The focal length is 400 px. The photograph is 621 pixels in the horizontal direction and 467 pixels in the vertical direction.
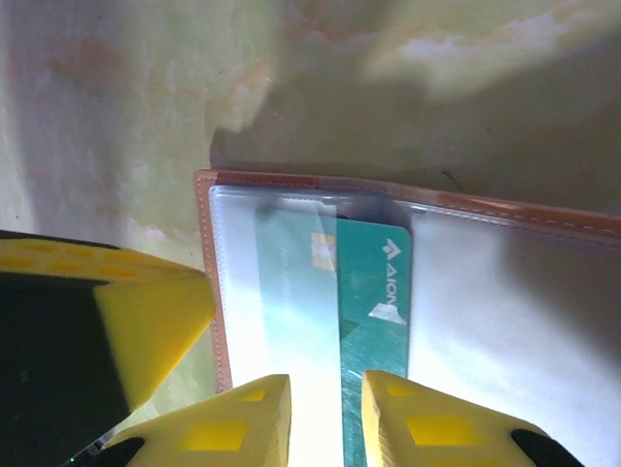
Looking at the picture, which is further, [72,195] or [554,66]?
[72,195]

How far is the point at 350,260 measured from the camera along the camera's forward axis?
11.1 centimetres

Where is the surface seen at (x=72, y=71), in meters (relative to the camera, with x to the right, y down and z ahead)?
(-0.124, -0.084, 0.209)

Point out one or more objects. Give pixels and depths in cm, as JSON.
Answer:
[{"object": "paler teal card", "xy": [297, 286], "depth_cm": 12.8}, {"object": "dark teal card", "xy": [375, 317], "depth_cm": 11.2}]

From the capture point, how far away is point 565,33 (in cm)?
7.9

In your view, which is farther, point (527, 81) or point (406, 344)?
point (406, 344)

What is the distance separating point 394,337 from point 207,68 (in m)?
0.113

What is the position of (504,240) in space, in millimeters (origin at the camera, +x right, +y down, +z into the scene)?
(44, 2, 89)

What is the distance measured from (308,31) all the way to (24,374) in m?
0.114

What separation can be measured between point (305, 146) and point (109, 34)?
0.120 metres

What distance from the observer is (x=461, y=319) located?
0.099m

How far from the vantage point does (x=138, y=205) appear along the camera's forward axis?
202 millimetres

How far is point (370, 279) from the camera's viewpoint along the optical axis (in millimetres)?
109

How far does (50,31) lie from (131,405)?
0.208m

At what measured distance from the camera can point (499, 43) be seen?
86 millimetres

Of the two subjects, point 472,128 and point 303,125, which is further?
point 303,125

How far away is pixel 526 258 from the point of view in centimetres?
8.8

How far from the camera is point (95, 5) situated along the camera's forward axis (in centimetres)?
18.1
